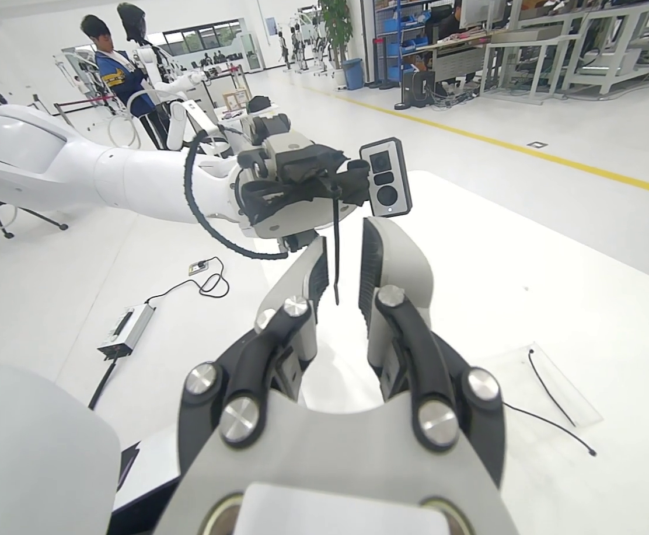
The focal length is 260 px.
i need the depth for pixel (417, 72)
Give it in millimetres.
3145
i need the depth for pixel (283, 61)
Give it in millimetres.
5319
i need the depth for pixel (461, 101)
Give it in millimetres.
3157
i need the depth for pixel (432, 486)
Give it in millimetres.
53
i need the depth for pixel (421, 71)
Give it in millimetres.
3134
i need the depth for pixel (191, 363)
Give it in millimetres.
1269
